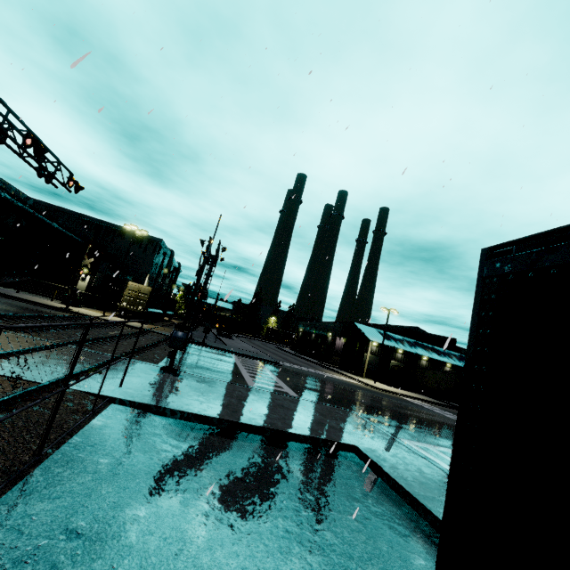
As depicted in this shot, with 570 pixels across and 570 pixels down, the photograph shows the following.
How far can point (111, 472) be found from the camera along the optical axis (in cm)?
448

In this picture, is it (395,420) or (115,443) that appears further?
(395,420)

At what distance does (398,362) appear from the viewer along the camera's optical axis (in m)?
48.3

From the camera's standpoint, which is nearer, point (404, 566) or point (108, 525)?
point (108, 525)

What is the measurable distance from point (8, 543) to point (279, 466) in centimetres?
522

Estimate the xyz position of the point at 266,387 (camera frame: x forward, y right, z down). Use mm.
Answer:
(15508, -993, 5597)

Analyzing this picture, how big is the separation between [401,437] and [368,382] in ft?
79.3

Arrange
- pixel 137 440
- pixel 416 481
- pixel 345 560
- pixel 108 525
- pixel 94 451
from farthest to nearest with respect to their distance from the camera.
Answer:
pixel 416 481, pixel 137 440, pixel 94 451, pixel 345 560, pixel 108 525

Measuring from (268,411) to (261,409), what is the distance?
0.90 ft

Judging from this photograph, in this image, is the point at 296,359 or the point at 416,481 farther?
the point at 296,359

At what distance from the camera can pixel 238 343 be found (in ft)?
141

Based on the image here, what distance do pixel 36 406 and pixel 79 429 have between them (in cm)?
107

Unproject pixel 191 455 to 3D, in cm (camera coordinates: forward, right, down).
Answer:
(611, -200, 366)

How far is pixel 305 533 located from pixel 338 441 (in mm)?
4120

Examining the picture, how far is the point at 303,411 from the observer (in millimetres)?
11156

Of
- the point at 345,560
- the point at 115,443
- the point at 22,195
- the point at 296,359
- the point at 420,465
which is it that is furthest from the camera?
the point at 296,359

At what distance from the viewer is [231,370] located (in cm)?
1788

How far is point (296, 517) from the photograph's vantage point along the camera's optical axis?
16.9 feet

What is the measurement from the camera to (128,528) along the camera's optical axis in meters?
3.64

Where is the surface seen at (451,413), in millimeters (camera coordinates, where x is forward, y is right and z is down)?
(27906, 16264, 12601)

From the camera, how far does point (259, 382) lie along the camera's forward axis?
1655 cm

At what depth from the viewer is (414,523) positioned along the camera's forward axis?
238 inches

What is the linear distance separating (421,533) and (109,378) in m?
8.94
